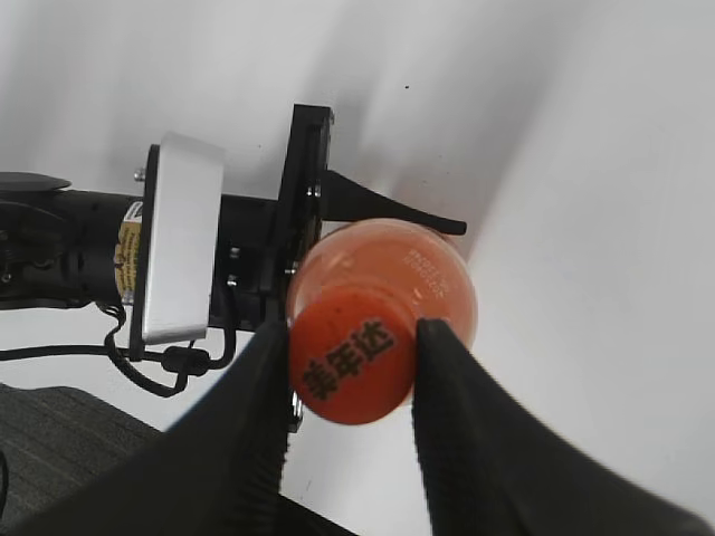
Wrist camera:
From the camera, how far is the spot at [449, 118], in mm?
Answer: 343 mm
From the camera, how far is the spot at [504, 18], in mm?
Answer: 333 mm
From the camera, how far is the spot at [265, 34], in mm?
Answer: 360 mm
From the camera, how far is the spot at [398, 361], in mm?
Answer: 115 mm
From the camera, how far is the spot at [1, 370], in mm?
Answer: 407 mm
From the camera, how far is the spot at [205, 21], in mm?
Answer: 367 mm
